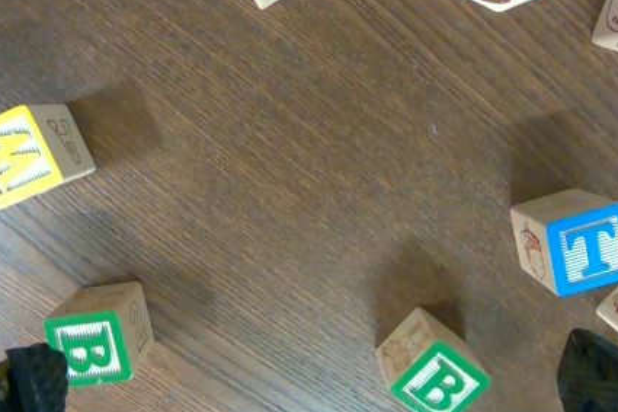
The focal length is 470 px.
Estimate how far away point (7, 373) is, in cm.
7.8
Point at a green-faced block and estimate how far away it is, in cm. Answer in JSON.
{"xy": [99, 328], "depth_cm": 18.2}
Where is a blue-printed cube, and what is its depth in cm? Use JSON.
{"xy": [570, 226], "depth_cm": 17.4}
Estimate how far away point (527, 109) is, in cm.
19.7
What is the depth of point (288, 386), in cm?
22.1
